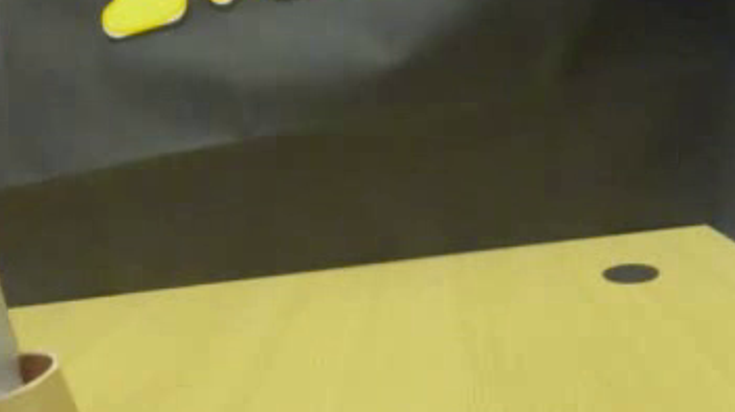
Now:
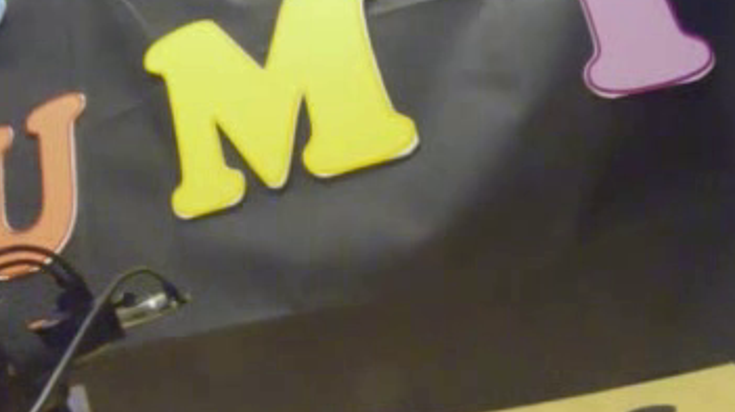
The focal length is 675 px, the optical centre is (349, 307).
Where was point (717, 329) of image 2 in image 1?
[695, 188]
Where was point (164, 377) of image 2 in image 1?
[92, 210]
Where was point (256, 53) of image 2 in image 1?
out of view
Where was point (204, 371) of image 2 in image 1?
[134, 207]
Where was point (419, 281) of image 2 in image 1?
[381, 113]
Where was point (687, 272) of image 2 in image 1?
[671, 129]
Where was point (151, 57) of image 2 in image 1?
out of view
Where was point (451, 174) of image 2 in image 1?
out of view
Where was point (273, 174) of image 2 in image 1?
out of view
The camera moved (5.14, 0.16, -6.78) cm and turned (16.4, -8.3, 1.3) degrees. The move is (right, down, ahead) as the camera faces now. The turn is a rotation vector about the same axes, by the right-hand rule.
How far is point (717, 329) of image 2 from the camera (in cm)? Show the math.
Match in image 1: (695, 188)
Lens distortion: too large to triangulate
Depth by eye ≈ 65.9 cm
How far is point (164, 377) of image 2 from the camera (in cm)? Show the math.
Match in image 1: (92, 210)
Lens distortion: too large to triangulate
Depth by eye ≈ 91.6 cm
